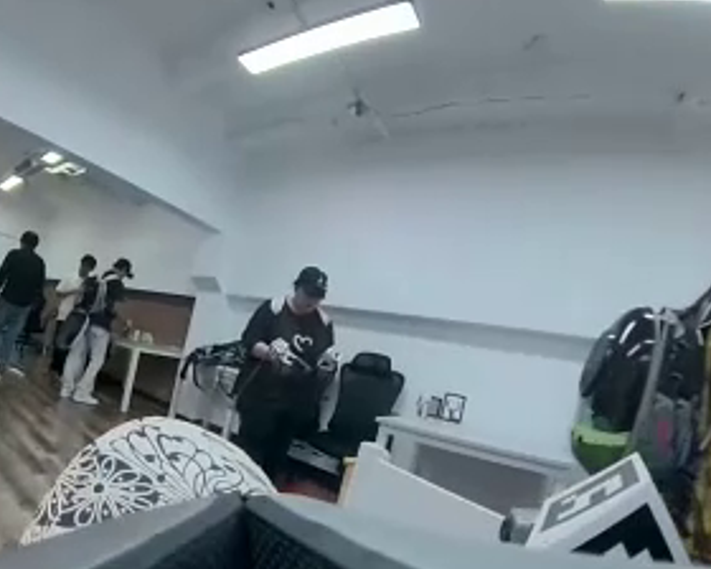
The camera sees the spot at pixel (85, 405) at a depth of 310 cm.
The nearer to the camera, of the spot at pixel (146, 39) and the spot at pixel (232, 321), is the spot at pixel (146, 39).
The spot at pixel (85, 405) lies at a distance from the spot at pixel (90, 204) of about 319 cm.
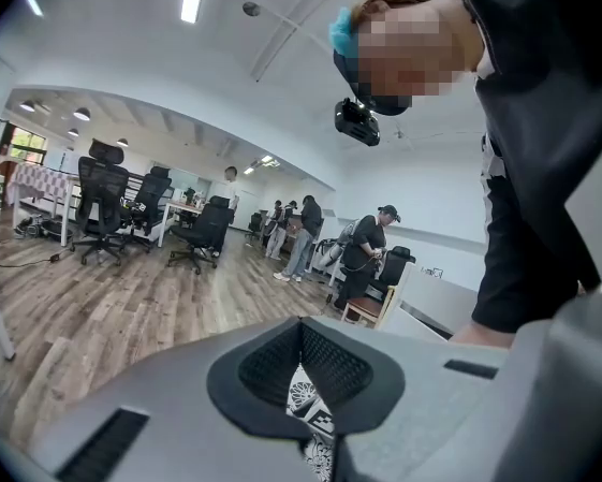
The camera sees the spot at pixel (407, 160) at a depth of 266 cm.
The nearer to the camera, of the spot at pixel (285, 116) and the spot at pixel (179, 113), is the spot at pixel (179, 113).
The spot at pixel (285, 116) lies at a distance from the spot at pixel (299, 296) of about 337 cm.
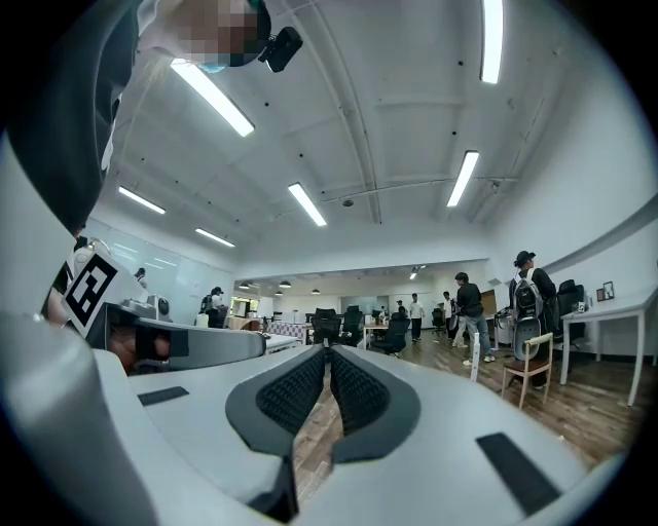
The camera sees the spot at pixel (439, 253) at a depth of 329 cm.
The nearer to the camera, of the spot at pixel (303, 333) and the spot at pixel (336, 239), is the spot at pixel (303, 333).
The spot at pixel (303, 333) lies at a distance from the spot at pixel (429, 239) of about 366 cm.
